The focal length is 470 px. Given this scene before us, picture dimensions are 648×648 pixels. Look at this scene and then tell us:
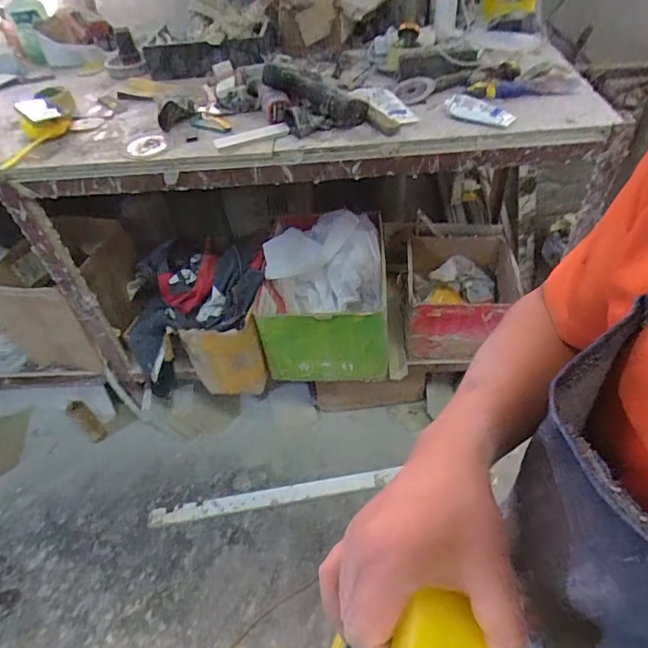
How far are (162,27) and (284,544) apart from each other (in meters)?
1.425

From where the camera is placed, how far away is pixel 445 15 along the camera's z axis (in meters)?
1.216

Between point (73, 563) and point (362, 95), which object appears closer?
point (362, 95)

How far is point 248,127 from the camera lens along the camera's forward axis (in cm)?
98.5

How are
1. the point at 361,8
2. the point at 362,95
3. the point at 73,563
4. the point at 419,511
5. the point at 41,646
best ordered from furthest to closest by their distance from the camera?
1. the point at 73,563
2. the point at 41,646
3. the point at 361,8
4. the point at 362,95
5. the point at 419,511

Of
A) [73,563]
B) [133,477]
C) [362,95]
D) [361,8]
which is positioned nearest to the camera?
[362,95]

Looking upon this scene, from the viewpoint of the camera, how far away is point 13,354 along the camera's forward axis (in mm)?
1551

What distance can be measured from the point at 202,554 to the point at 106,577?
275 mm

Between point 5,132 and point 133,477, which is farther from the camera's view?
point 133,477

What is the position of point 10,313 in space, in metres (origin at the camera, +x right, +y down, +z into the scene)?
(-0.885, -0.030, 1.335)

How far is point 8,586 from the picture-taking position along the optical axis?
4.385 feet

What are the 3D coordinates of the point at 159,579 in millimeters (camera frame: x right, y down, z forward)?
(-463, 720, 1332)

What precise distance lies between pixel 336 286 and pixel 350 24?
2.117 feet

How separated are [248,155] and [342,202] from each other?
110.0 centimetres

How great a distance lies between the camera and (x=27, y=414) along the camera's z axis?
1.689 metres

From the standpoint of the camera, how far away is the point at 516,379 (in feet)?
1.180

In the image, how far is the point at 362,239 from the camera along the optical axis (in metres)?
1.302

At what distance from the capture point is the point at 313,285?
52.33 inches

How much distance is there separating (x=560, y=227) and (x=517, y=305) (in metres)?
1.566

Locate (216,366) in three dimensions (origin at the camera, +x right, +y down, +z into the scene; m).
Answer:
(-0.296, 0.117, 1.296)

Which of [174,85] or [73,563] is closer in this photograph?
[174,85]

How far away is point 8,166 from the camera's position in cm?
92.9

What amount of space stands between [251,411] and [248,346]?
0.478 metres
